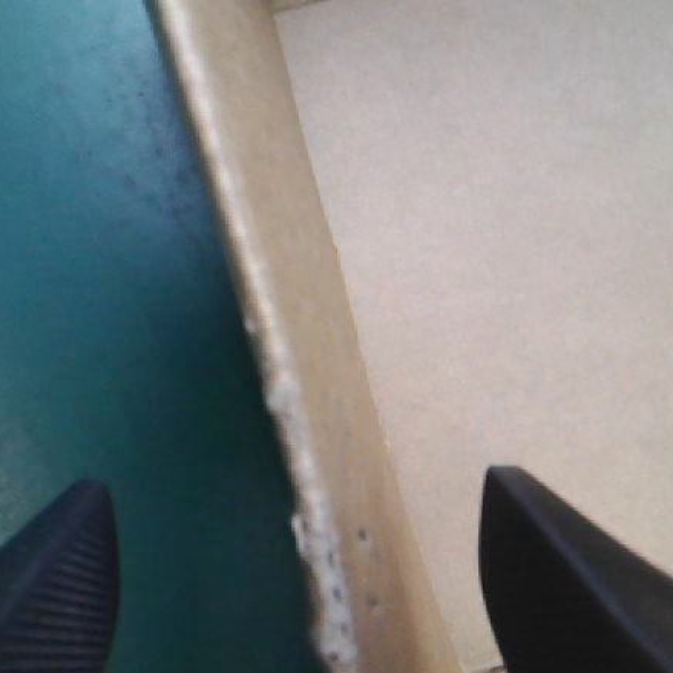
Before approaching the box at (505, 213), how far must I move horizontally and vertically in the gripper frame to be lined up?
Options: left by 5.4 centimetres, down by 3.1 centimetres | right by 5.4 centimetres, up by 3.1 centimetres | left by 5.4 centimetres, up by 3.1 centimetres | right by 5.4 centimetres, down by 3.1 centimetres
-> right by 5.4 centimetres, up by 3.1 centimetres
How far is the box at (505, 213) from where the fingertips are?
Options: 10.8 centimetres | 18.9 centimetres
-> 10.8 centimetres
